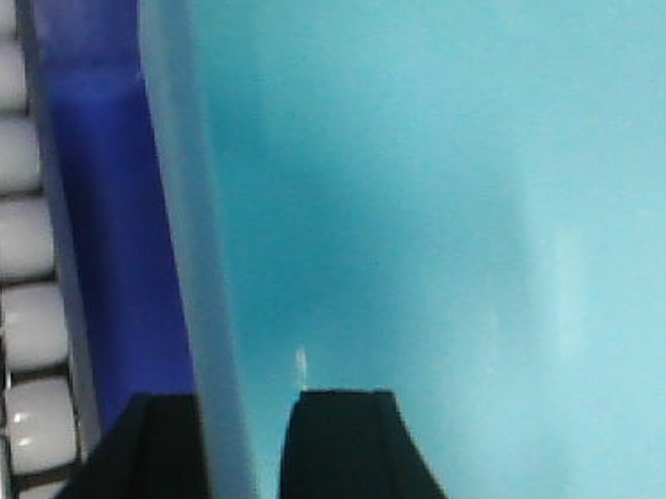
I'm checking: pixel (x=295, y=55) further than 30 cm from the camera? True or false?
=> false
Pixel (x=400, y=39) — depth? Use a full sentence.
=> The range from the camera to pixel (x=400, y=39) is 21.6 cm.
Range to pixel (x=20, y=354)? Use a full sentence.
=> The distance between the lens and pixel (x=20, y=354) is 29.8 cm.
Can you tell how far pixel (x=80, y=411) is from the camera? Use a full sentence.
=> The camera is separated from pixel (x=80, y=411) by 29.0 cm.
